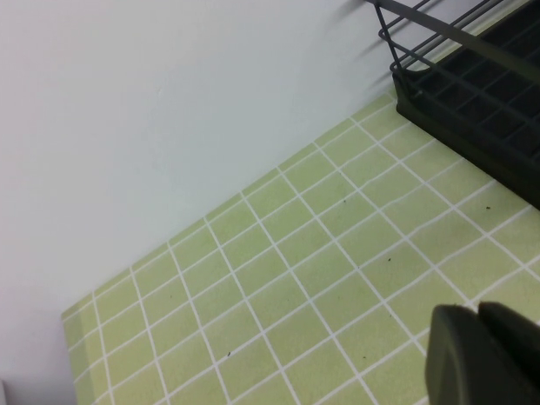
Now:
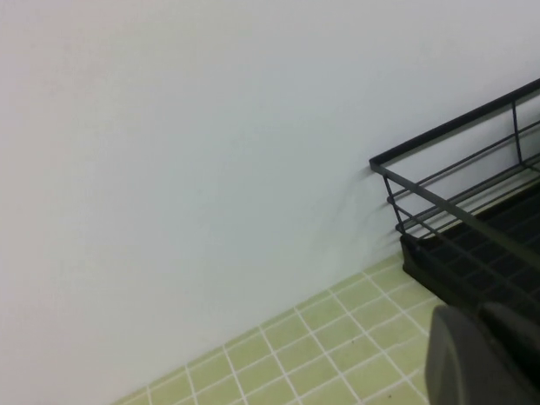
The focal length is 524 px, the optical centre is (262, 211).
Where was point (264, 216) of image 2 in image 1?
[230, 69]
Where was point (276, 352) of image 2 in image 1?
[261, 220]
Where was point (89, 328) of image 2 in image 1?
[49, 222]
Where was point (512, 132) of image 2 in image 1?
out of view
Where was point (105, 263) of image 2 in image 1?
[48, 149]
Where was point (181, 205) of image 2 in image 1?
[124, 68]
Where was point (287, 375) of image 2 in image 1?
[276, 244]
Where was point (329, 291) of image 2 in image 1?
[314, 145]
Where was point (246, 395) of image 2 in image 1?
[235, 270]
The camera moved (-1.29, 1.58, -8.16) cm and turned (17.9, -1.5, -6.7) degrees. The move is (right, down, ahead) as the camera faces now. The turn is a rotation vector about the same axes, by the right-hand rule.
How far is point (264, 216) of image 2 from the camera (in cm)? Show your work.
Match in image 1: (230, 69)
Lens distortion: small
With the camera's turn undone = (230, 69) rotated by (-17.9, 1.5, 6.7) degrees = (251, 234)
Parallax in y = 234 − 216 = 18 px
Pixels from centre = 234 − 211 = 23 px
Depth = (focal length × move down − pixels from centre × move ahead) ÷ parallax = (524 × 1.58 − 23 × (-8.16)) ÷ 18 = (827.92 − (-187.68)) ÷ 18 = 1015.6 ÷ 18 = 56.4 cm
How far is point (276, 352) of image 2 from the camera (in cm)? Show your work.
Match in image 1: (261, 220)
Lens distortion: small
With the camera's turn undone = (261, 220) rotated by (-17.9, 1.5, 6.7) degrees = (264, 391)
Parallax in y = 391 − 352 = 39 px
Pixels from centre = 391 − 211 = 180 px
Depth = (focal length × move down − pixels from centre × move ahead) ÷ parallax = (524 × 1.58 − 180 × (-8.16)) ÷ 39 = (827.92 − (-1468.8)) ÷ 39 = 2296.72 ÷ 39 = 58.9 cm
